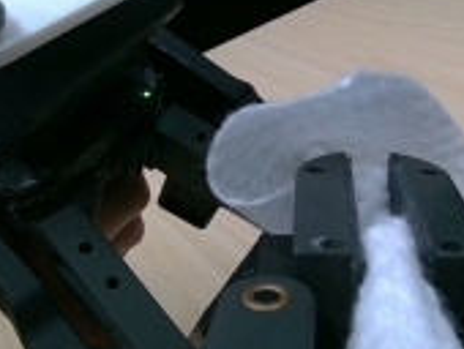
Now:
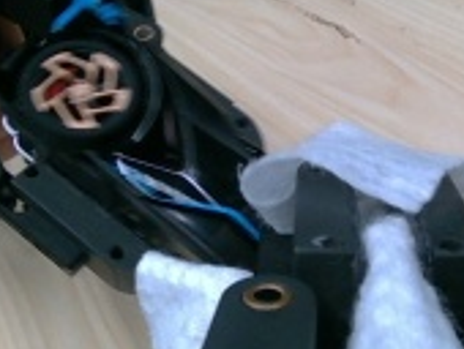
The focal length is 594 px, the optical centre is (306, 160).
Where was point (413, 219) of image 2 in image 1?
moved
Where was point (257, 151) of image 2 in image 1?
moved
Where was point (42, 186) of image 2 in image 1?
moved
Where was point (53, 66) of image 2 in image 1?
moved
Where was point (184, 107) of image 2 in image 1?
moved
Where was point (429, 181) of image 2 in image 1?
moved
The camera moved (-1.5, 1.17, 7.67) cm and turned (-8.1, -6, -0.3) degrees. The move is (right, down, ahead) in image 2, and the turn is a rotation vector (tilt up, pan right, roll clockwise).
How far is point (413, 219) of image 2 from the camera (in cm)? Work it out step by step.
Match in image 1: it moved, so can't triangulate
Estimated depth ≈ 9.4 cm
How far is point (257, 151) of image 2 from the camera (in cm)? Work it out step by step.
Match in image 1: it moved, so can't triangulate
Estimated depth ≈ 15.3 cm
